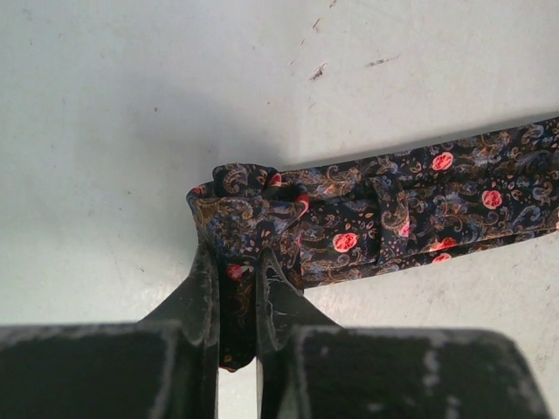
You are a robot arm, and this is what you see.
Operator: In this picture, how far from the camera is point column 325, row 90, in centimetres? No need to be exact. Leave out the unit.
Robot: 18
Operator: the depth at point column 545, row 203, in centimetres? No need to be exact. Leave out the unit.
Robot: 22
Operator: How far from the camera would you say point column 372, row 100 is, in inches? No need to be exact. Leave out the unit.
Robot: 7
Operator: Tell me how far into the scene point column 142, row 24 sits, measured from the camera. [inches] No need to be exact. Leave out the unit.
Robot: 6
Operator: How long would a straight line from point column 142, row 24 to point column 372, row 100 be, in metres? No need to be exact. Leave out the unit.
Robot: 0.11
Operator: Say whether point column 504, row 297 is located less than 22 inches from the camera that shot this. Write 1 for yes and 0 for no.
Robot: 1
